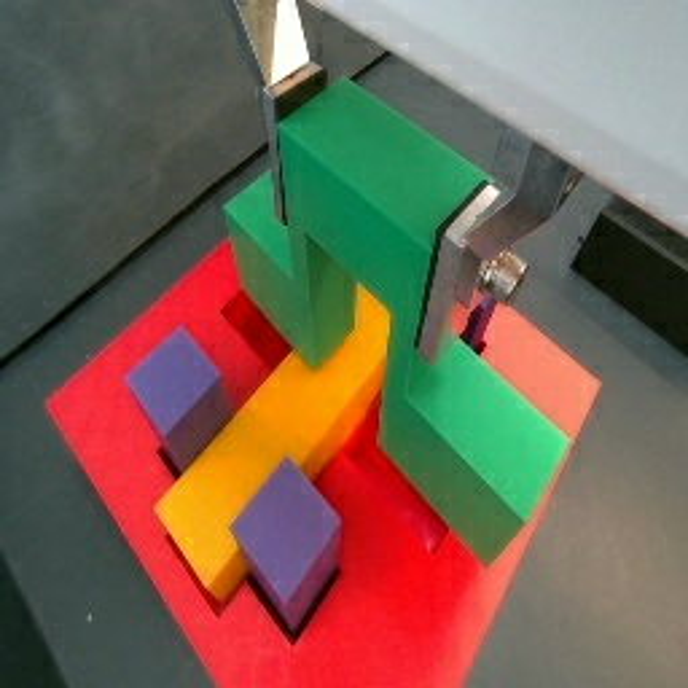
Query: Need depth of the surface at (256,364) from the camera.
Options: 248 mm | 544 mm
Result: 248 mm
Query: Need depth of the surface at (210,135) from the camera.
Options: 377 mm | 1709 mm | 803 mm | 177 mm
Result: 377 mm
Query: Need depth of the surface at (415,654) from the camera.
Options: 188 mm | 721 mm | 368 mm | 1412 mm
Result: 188 mm
